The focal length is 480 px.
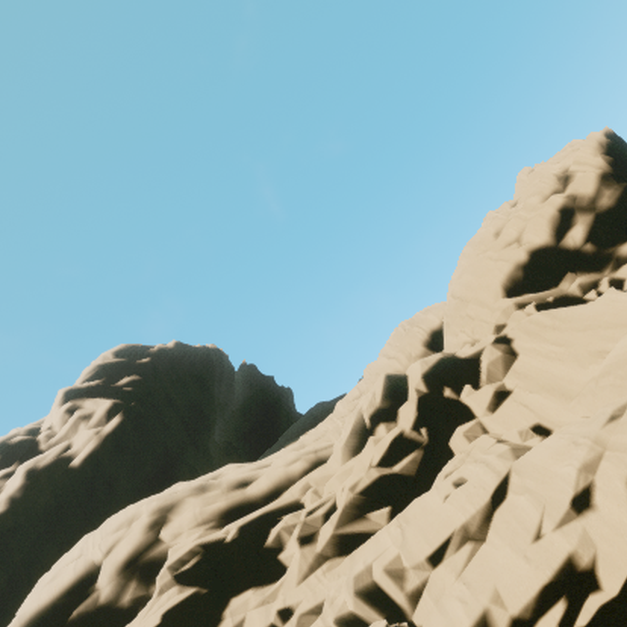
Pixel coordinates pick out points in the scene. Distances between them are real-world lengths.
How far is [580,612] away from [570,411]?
21.7 feet

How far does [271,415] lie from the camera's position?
201 ft

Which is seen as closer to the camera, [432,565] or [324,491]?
[432,565]

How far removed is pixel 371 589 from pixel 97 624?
14.9 metres

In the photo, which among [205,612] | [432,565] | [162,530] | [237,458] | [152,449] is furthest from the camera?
[237,458]

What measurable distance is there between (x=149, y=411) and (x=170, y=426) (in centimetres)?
317

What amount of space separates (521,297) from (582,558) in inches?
514

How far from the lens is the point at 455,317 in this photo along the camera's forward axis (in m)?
23.5

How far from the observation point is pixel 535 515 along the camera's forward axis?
33.0 ft

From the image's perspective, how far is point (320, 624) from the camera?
14.2m

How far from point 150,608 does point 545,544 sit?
1675cm

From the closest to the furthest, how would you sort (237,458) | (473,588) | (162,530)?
(473,588), (162,530), (237,458)

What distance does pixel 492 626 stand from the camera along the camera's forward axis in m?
9.31

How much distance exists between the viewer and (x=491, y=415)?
16.8m

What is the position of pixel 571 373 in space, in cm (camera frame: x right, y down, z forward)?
(838, 196, 1458)

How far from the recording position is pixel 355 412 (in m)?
20.3

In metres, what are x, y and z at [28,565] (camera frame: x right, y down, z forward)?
(-20.19, 18.33, 36.84)

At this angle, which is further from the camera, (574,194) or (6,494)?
(6,494)

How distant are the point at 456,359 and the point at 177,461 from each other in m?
34.0

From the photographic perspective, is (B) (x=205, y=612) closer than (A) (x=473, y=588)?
No

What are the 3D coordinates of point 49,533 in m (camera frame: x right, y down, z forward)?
(-19.22, 16.52, 37.88)

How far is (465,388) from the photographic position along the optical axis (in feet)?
58.3

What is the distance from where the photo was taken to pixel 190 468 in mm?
46480
